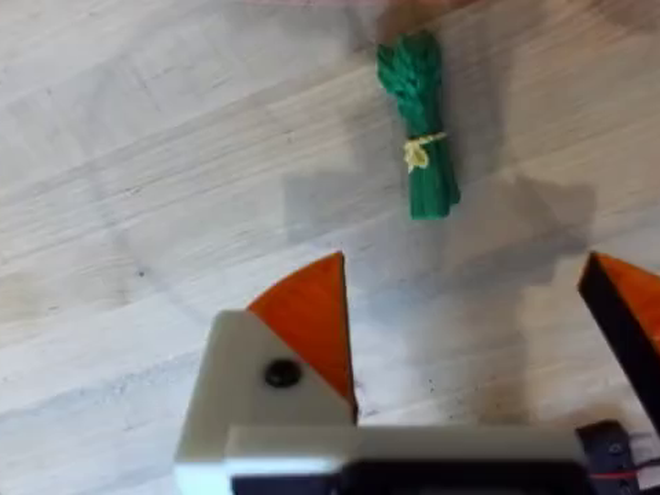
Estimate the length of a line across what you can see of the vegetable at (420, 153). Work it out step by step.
Physical size ≈ 9.7 cm
Opposite edges: (405, 34), (429, 218)
Apparent size = √((429 − 405)² + (218 − 34)²) = 186 px
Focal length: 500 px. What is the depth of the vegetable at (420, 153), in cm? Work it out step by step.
Depth = focal length × physical size / apparent size = 500 × 9.7 / 186 = 26.1 cm
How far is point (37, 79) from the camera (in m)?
0.287
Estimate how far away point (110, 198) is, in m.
0.308
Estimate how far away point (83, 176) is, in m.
0.304
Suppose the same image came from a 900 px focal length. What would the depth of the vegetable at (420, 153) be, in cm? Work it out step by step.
Depth = focal length × physical size / apparent size = 900 × 9.7 / 186 = 46.9 cm
